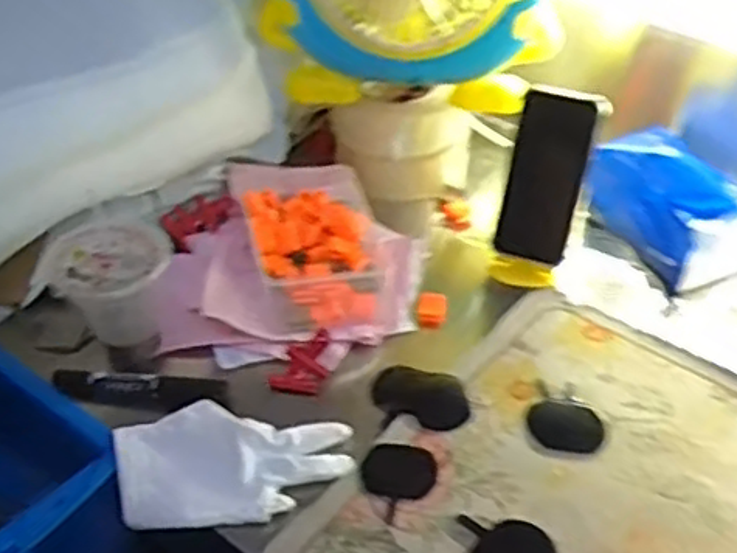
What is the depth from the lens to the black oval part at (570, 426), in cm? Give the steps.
Edges: (525, 419), (605, 432)
Real size parallel to the image plane ≈ 6.4 cm
Size in the image = √((605 - 525)² + (432 - 419)²) = 81 px
Focal length ≈ 870 px
Distance from the camera = focal length · real size / size in the image = 870 · 6.4 / 81 = 68.7 cm
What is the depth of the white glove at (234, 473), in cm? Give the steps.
Edges: (117, 480), (355, 461)
Real size parallel to the image plane ≈ 17.6 cm
Size in the image = √((355 - 117)² + (480 - 461)²) = 239 px
Distance from the camera = focal length · real size / size in the image = 870 · 17.6 / 239 = 64.1 cm
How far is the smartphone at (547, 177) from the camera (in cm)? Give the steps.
Edges: (568, 91), (525, 260)
Real size parallel to the image plane ≈ 15.4 cm
Size in the image = √((568 - 525)² + (260 - 91)²) = 174 px
Distance from the camera = focal length · real size / size in the image = 870 · 15.4 / 174 = 77.0 cm
